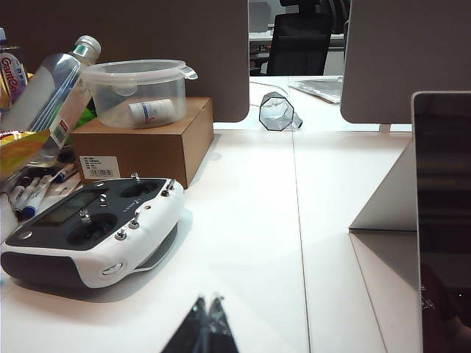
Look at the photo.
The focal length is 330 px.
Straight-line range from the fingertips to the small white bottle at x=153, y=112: 43.1 cm.
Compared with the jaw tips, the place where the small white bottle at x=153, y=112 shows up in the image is higher.
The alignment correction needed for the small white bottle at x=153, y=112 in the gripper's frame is 13.9 cm left and 4.8 cm down.
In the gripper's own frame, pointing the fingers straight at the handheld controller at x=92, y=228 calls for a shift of 15.0 cm left and 11.0 cm down.
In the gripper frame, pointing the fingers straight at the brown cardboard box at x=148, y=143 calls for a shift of 14.3 cm left and 8.7 cm down.
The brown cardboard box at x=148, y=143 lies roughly 40.9 cm from the fingertips.
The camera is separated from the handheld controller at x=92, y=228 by 34.2 cm.
